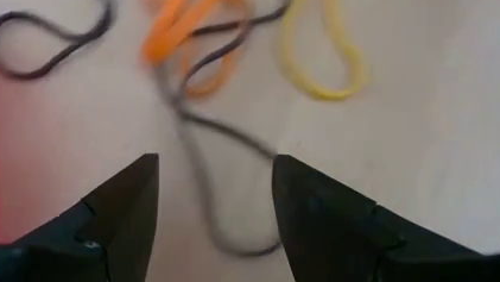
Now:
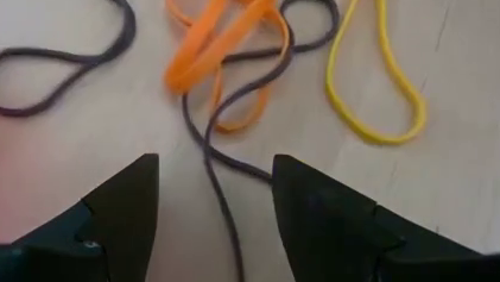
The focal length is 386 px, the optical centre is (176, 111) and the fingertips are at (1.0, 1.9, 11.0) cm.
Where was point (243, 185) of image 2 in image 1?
[210, 140]
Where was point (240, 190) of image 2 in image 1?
[209, 147]
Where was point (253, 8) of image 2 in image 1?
out of view
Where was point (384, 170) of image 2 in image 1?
[328, 124]
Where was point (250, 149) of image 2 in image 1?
[215, 108]
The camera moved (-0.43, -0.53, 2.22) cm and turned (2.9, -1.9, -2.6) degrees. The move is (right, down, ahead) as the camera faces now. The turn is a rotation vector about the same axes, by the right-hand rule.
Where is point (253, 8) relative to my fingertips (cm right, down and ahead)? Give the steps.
Match in image 1: out of view, so can't triangulate
Estimated depth ≈ 14.4 cm
Right of the camera = (x - centre x) × depth / focal length = (253 - 176) × 14.4 / 386 = 2.9 cm
Down from the camera = (y - centre y) × depth / focal length = (8 - 111) × 14.4 / 386 = -3.8 cm
From the fingertips = (right, down, depth) - fingertips = (2.9, -3.8, 14.4) - (1.0, 1.9, 11.0) = (1.9, -5.7, 3.4) cm
Between the fingers? no
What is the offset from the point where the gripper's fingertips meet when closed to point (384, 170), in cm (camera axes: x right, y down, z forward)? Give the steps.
Match in image 1: (328, 124)
Lens distortion: small
Corrected for the turn = (328, 124) rotated by (-2.9, 1.9, 2.6) degrees = (342, 151)
Shift in x = 342 - 384 = -42 px
Pixels from centre = 342 - 176 = 166 px
Depth = (focal length × move right - pixels from centre × move ahead) / shift = (386 × (-0.43) - 166 × 2.22) / (-42) = (-165.98 - 368.52) / (-42) = -534.5 / (-42) = 12.7 cm
Right of the camera = (x - centre x) × depth / focal length = (384 - 176) × 12.7 / 386 = 6.8 cm
Down from the camera = (y - centre y) × depth / focal length = (170 - 111) × 12.7 / 386 = 1.9 cm
From the fingertips = (right, down, depth) - fingertips = (6.8, 1.9, 12.7) - (1.0, 1.9, 11.0) = (5.8, 0.0, 1.7) cm
Between the fingers? no
